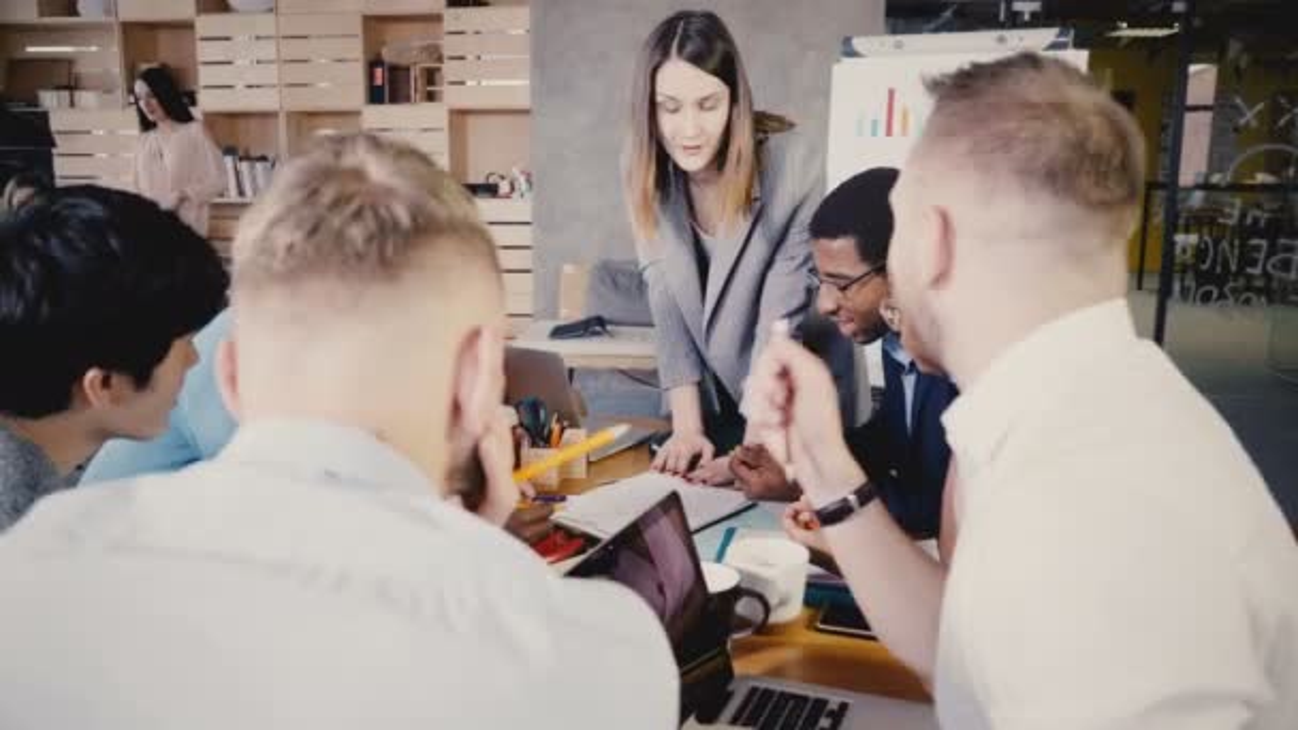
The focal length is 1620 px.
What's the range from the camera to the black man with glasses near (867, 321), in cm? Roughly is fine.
Approximately 236 centimeters
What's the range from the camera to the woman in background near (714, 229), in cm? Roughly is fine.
Approximately 275 centimeters
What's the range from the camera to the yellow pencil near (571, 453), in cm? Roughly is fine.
Approximately 208 centimeters
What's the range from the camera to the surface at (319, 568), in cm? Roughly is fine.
Approximately 125 centimeters
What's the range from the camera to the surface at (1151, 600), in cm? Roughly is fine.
Approximately 139 centimeters
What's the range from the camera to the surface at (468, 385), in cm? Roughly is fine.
Approximately 139 centimeters
